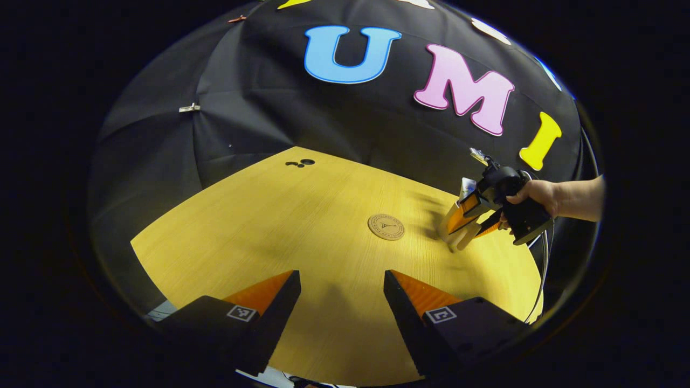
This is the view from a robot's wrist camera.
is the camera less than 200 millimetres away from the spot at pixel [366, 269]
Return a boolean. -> false
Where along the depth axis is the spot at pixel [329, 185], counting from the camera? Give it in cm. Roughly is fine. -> about 49 centimetres
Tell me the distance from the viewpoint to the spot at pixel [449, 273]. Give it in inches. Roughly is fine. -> about 11 inches
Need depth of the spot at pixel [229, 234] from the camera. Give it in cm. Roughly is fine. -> about 26 centimetres
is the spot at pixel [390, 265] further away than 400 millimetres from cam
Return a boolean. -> false
